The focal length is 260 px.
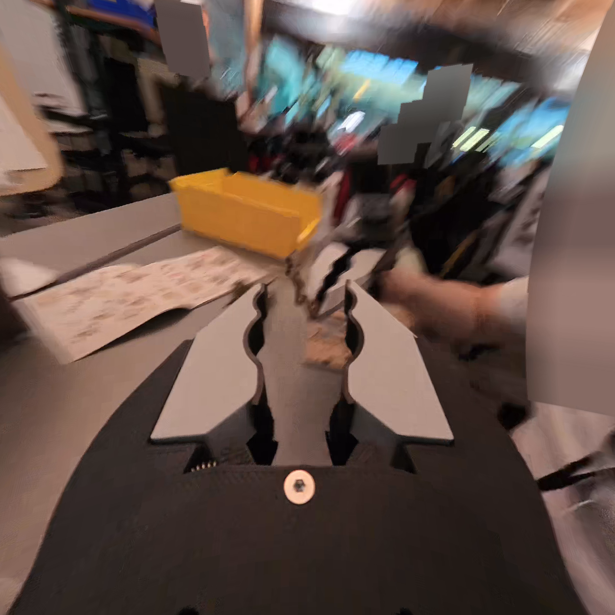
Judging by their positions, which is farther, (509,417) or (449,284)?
(509,417)

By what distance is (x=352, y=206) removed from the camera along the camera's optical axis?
928mm

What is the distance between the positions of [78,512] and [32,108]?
1.553 ft

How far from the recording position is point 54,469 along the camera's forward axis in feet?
0.65

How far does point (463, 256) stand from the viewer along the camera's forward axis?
127.2cm

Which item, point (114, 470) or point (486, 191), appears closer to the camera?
point (114, 470)

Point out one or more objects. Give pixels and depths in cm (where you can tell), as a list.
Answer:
- yellow bin [246,213]: 53.6 cm
- open instruction booklet [126,296]: 34.9 cm
- strip [299,286]

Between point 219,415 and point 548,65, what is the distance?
6890 mm

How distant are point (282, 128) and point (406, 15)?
2.63 m

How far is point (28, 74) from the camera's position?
272.7cm

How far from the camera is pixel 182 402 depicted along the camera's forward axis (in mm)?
71

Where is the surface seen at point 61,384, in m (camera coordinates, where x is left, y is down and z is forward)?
(0.240, 0.075, 0.252)

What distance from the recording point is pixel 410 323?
45.5 centimetres

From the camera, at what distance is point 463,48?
4305 millimetres

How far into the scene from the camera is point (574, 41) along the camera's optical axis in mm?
3972

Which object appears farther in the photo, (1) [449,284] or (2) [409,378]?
(1) [449,284]

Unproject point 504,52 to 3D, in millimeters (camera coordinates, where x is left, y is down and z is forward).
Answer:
(-3207, -4152, 4204)

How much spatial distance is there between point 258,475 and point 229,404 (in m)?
0.02
